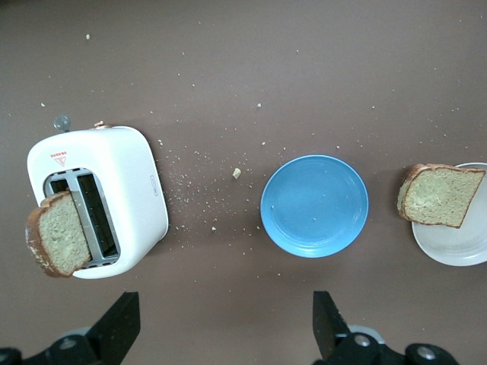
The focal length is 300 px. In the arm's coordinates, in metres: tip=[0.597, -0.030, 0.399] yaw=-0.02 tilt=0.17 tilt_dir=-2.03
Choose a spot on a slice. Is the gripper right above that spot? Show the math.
Slice: pixel (55, 235)
Going straight down, the gripper lands at: (255, 167)
Offset right in the picture: about -0.253 m
Offset up in the picture: about -0.049 m
Picture right, in the arm's axes = (cos(yaw), sin(yaw)) = (cos(-0.02), sin(-0.02)) = (1.000, -0.020)
Picture up, in the arm's axes = (-sin(yaw), cos(yaw)) = (0.020, 1.000)
Move = offset right * picture right + offset up * picture up = -0.253 * (1.000, -0.020) + (-0.049) * (0.020, 1.000) = (-0.254, -0.044) m
New position = tip + move = (0.597, -0.030) + (-0.254, -0.044) = (0.343, -0.074) m
Distance to move = sqrt((-0.254)^2 + (-0.044)^2) = 0.258 m
Lined up (within 0.02 m)? 0.258 >= 0.02, so no
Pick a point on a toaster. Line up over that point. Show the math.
Toaster: pixel (103, 163)
Going straight down, the gripper lands at: (255, 167)
Offset right in the picture: about -0.204 m
Offset up in the picture: about 0.037 m
Picture right, in the arm's axes = (cos(yaw), sin(yaw)) = (cos(-0.02), sin(-0.02)) = (1.000, -0.020)
Picture up, in the arm's axes = (-sin(yaw), cos(yaw)) = (0.020, 1.000)
Move = offset right * picture right + offset up * picture up = -0.204 * (1.000, -0.020) + 0.037 * (0.020, 1.000) = (-0.203, 0.041) m
New position = tip + move = (0.597, -0.030) + (-0.203, 0.041) = (0.394, 0.011) m
Distance to move = sqrt((-0.203)^2 + 0.041^2) = 0.207 m
Lined up before moving (within 0.02 m)? 0.207 >= 0.02, so no
